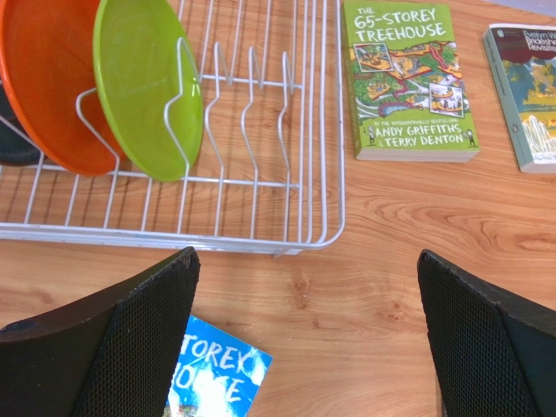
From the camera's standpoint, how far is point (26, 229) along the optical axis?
0.25 m

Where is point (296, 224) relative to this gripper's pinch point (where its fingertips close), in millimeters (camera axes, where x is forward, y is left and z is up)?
(211, -7, 5)

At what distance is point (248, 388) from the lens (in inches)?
11.27

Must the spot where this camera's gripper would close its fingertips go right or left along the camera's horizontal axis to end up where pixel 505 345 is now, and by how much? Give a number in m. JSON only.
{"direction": "right", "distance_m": 0.038}

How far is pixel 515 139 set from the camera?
41.0 centimetres

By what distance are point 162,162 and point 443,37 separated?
0.35 m

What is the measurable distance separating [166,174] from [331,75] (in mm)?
227

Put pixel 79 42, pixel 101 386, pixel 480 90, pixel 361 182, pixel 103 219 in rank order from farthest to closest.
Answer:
pixel 480 90
pixel 361 182
pixel 103 219
pixel 79 42
pixel 101 386

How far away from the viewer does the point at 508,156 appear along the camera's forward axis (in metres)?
0.41

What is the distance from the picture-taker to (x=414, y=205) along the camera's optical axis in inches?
14.91

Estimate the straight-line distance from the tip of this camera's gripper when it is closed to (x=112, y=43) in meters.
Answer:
0.20

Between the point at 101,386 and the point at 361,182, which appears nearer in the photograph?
the point at 101,386

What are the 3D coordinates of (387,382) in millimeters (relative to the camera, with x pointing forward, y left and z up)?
(319, -96, -152)

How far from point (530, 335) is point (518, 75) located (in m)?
0.47

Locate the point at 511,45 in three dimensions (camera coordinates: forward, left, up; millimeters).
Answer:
(439, -288, 202)

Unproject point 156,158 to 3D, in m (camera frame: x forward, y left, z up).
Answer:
(0.292, 0.091, 0.038)

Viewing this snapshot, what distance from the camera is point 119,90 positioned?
25.2 centimetres

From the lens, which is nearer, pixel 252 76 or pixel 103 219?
pixel 103 219

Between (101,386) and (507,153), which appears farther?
(507,153)

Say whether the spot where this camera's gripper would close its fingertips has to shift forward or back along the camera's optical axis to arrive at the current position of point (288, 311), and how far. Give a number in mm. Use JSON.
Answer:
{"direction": "forward", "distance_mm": 184}

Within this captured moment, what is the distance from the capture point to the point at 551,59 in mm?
436

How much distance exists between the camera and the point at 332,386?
1.032ft

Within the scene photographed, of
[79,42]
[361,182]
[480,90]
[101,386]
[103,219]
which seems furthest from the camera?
[480,90]

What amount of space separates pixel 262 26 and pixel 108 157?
0.771ft

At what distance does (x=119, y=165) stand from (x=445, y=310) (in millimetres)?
304

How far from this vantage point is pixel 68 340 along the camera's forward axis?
71mm

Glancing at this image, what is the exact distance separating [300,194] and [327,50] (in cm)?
18.5
